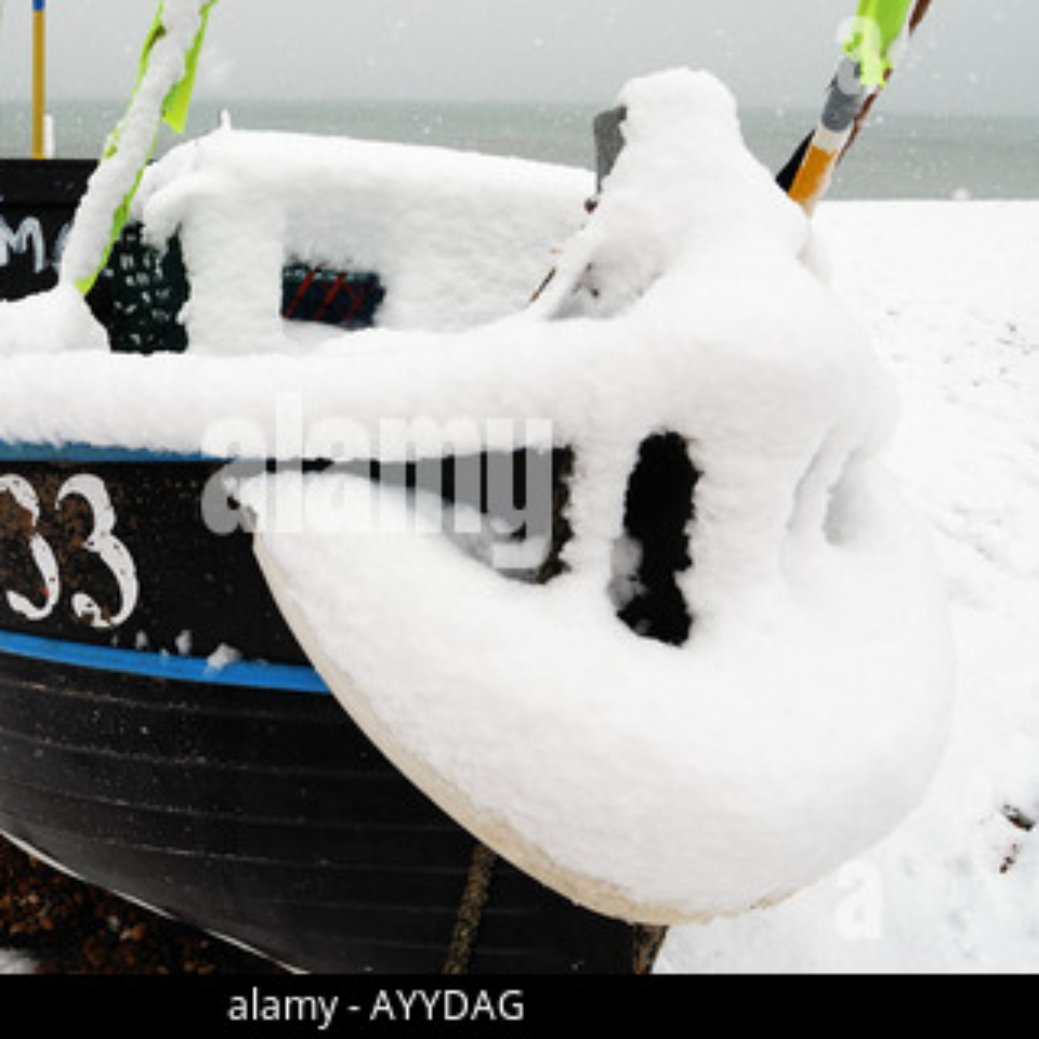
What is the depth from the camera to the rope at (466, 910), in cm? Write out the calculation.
Edge pixels: (487, 849), (453, 974)
Real size across the line of sight ≈ 24.1 cm
Size in the image = sqrt((487 - 453)^2 + (974 - 849)^2) = 130 px
Focal length ≈ 1000 px
Distance = focal length * real size / size in the image = 1000 * 24.1 / 130 = 185.4 cm
